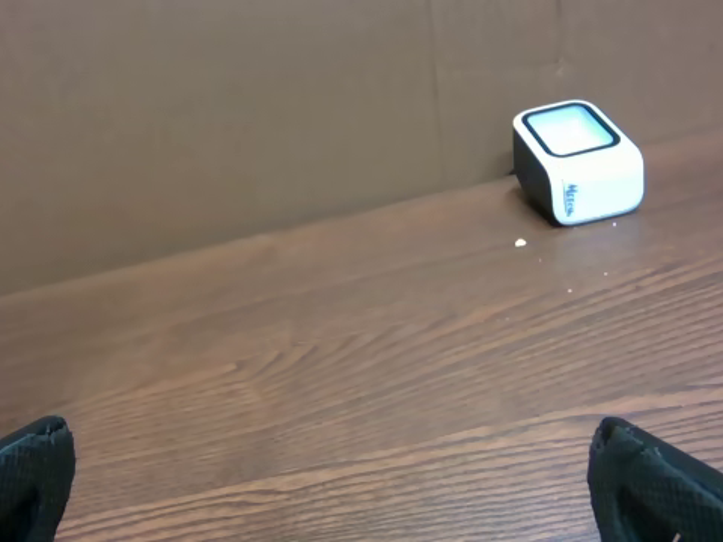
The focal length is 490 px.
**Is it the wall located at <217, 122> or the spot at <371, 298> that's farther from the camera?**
the wall located at <217, 122>

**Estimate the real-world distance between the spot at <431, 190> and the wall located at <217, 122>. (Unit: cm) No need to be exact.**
about 28 cm

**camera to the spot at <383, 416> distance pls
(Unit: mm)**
about 327 mm

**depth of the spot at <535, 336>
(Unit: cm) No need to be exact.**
about 37 cm

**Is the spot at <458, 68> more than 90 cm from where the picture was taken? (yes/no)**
no

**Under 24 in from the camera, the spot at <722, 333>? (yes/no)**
yes

